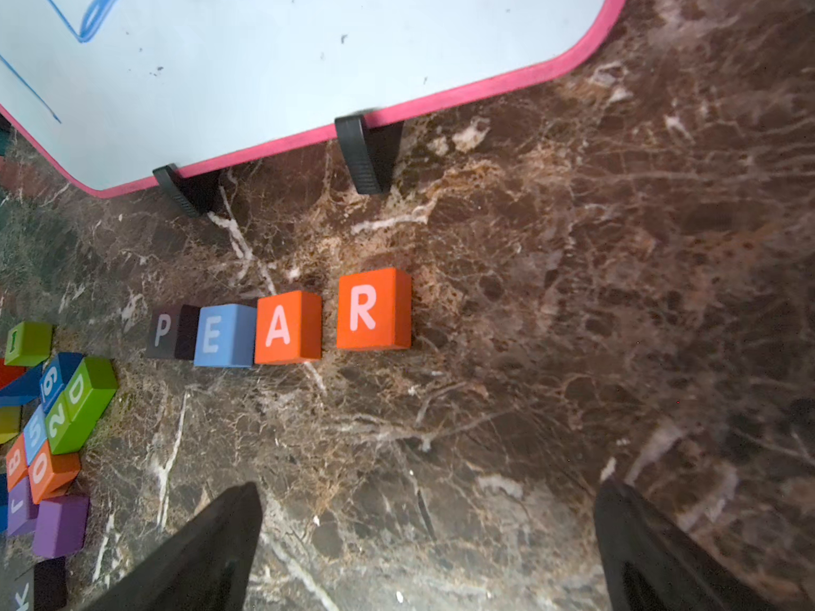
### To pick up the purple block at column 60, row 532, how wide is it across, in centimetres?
Somewhere near 3.1 centimetres.

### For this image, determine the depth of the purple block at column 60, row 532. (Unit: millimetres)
About 226 millimetres.

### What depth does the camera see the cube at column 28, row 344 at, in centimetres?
I'd say 29.8 centimetres.

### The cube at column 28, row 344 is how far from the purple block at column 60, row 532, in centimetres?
About 16.0 centimetres.

